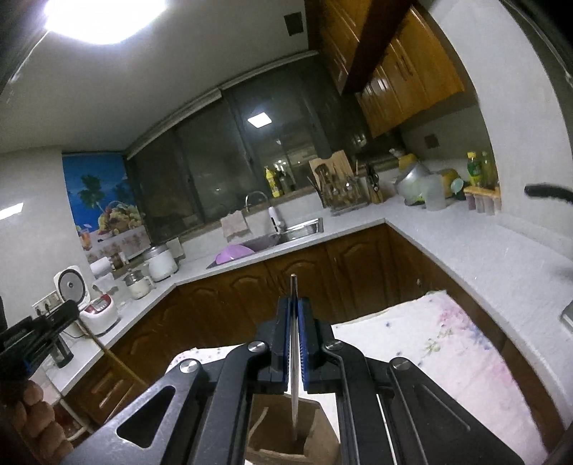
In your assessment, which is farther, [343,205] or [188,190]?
[188,190]

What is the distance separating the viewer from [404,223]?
89.2 centimetres

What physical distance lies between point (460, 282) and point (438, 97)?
653 mm

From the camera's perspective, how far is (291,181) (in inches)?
68.67

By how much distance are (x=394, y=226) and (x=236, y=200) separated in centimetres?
139.9

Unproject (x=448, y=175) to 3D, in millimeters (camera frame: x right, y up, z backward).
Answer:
(840, 375, -912)

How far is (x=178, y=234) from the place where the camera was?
206.8cm

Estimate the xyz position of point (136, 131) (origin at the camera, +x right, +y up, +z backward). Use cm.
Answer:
(-155.9, 115.7, -159.7)

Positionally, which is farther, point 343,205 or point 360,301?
point 343,205

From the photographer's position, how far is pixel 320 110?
62.67 inches

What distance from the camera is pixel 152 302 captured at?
1.137 meters

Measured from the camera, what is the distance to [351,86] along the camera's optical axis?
4.113ft

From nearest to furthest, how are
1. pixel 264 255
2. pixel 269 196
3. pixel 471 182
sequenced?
1. pixel 471 182
2. pixel 264 255
3. pixel 269 196

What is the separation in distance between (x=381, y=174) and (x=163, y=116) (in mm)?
2078

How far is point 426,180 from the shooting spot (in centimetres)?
87.1

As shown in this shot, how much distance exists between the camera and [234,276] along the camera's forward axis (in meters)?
1.315

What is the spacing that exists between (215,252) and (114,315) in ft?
3.501
